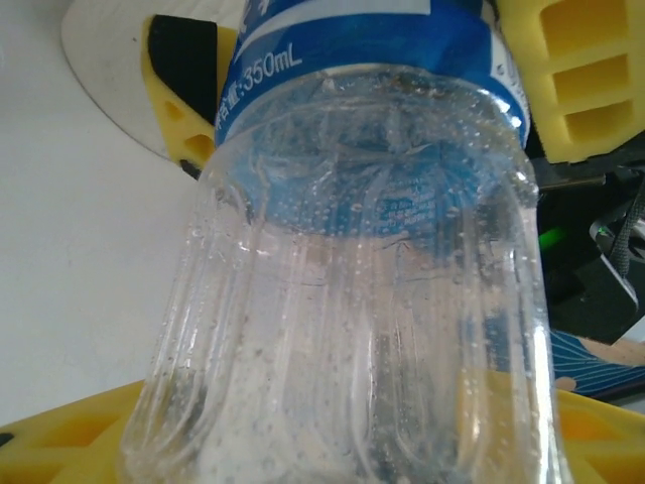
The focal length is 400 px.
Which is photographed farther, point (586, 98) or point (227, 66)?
point (227, 66)

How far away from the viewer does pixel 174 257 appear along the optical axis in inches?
14.74

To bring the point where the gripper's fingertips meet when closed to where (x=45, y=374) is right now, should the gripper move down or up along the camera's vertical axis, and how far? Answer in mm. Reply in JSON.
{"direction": "down", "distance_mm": 46}

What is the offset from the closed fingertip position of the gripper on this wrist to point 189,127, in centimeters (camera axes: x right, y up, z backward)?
(-3.5, 6.4, -0.7)

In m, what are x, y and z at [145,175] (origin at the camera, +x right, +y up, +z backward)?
(-0.178, 0.066, -0.395)

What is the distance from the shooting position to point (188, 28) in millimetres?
95

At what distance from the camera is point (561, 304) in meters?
0.204

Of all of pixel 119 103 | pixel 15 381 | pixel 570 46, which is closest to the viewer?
pixel 570 46

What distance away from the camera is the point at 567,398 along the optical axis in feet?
0.243

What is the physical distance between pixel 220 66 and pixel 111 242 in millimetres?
271

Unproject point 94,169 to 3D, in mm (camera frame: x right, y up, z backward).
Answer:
(-200, 63, -344)

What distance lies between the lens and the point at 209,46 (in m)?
0.099

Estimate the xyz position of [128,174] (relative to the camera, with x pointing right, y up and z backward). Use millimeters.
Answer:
(-186, 63, -376)

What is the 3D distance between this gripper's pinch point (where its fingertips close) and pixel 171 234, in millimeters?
331

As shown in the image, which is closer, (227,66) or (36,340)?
(227,66)

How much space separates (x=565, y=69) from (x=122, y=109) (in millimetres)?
408

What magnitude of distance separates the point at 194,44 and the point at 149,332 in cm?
26.9

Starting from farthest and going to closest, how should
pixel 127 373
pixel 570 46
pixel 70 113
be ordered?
pixel 70 113, pixel 127 373, pixel 570 46

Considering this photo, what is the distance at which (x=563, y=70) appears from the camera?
6.6 cm

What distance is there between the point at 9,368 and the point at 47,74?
268 millimetres

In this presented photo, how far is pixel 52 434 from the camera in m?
0.069

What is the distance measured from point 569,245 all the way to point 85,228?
33.1 cm

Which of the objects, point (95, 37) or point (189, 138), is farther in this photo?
point (95, 37)

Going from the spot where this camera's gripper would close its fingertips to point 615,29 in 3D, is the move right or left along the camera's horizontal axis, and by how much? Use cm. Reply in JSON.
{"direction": "right", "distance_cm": 4.2}

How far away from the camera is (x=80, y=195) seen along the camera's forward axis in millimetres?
320

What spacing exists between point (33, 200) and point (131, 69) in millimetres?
152

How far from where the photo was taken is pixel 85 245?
302 millimetres
